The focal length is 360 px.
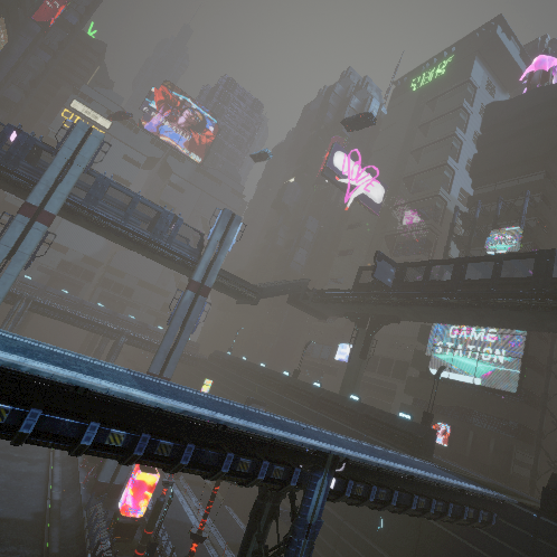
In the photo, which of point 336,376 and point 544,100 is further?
point 336,376

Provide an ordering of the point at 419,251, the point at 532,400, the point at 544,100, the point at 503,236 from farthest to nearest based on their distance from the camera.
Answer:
the point at 419,251
the point at 544,100
the point at 503,236
the point at 532,400

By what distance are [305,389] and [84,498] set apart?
20.3m

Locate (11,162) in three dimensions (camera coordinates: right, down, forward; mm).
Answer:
(-20732, -9120, 29010)

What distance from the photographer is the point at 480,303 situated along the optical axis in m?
25.4

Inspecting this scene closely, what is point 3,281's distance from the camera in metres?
27.7

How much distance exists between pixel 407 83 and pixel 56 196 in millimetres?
75324

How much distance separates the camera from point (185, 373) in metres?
64.8

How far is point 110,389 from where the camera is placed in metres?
9.09

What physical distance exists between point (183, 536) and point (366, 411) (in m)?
17.3

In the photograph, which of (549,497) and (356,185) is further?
(356,185)

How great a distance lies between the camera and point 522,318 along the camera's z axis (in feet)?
79.5

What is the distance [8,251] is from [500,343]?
41.7 metres

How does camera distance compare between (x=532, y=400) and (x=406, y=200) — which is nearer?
(x=532, y=400)

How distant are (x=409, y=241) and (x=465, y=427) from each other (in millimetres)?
30832

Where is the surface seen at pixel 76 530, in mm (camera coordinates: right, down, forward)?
(-13748, 17263, 25988)

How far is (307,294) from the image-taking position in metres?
43.8

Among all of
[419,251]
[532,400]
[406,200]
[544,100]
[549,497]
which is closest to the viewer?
[549,497]

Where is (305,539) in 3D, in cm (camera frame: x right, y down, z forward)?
(99, 898, 1258)

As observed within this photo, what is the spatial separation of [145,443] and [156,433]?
90cm

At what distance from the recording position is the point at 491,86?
63.7 m

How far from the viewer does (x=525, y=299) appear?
2274 cm

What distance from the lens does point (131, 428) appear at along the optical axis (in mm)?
10447
